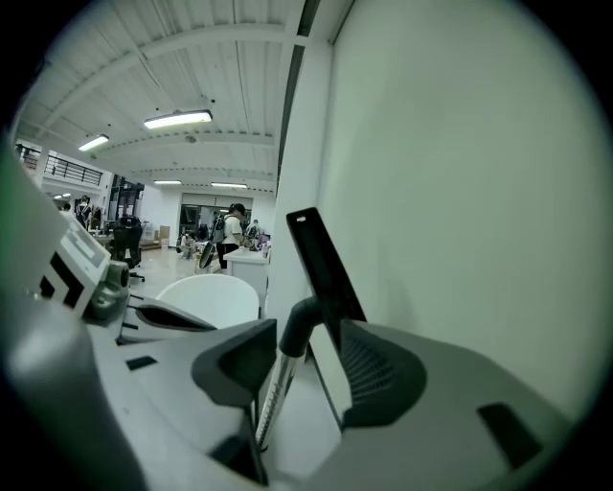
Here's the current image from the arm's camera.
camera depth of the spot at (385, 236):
20.7 centimeters
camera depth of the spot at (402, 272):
16.7 centimeters
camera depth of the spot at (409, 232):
16.4 centimeters
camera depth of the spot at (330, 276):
17.1 centimeters
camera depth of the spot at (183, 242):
400.4 centimeters
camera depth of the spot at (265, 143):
243.9 centimeters
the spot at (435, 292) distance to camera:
11.9 centimeters
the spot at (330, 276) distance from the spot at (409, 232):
11.7 centimeters
